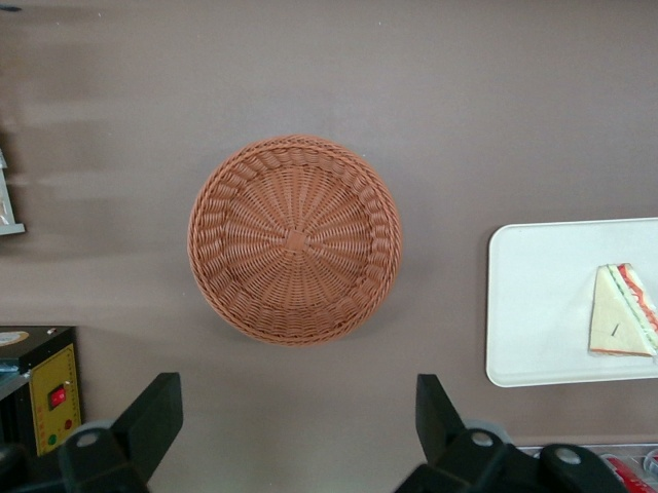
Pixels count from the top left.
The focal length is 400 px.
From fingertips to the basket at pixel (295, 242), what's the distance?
16.9 inches
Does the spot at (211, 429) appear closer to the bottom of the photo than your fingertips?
yes
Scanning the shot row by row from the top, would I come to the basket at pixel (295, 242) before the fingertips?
yes
